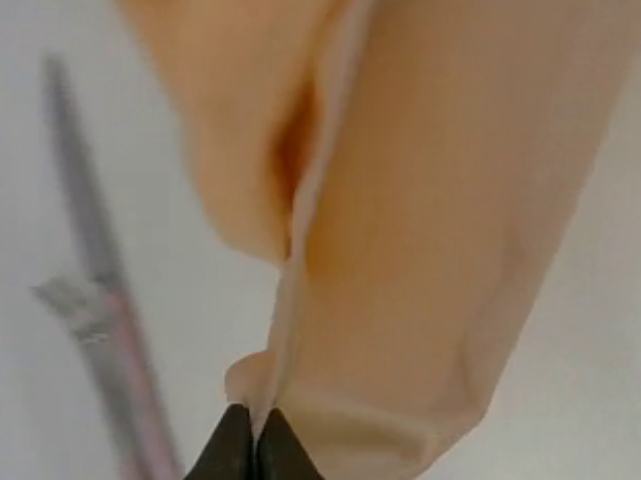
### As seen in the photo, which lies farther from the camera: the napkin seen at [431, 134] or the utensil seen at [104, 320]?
utensil

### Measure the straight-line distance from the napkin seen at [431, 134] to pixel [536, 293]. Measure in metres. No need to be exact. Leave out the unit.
0.07

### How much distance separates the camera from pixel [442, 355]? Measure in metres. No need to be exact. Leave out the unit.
0.28

